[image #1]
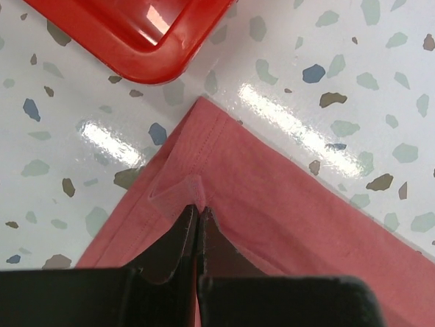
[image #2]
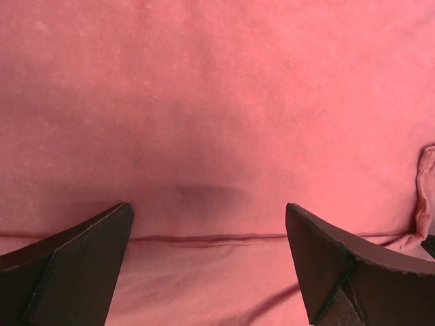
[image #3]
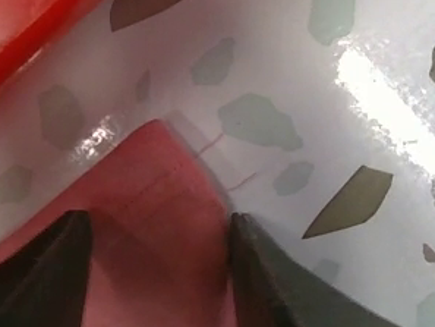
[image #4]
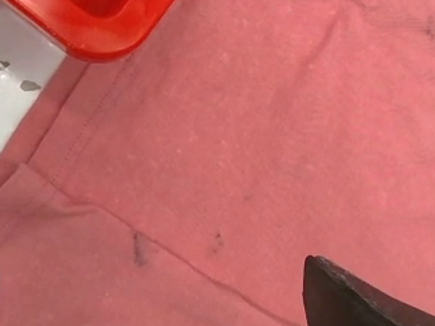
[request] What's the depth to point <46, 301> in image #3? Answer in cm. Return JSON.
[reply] {"answer_cm": 9.5}
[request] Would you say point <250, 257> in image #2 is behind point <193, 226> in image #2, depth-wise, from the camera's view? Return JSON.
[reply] {"answer": true}
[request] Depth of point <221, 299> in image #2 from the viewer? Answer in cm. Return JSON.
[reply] {"answer_cm": 19.8}
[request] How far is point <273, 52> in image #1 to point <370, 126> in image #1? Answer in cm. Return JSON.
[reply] {"answer_cm": 8.7}
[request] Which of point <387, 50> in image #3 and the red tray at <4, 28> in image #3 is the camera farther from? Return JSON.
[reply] {"answer": "point <387, 50> in image #3"}
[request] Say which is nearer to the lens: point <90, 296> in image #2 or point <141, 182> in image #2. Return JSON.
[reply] {"answer": "point <90, 296> in image #2"}
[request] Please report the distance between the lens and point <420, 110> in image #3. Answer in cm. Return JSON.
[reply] {"answer_cm": 14.3}
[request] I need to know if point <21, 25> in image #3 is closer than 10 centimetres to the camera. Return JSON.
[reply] {"answer": true}
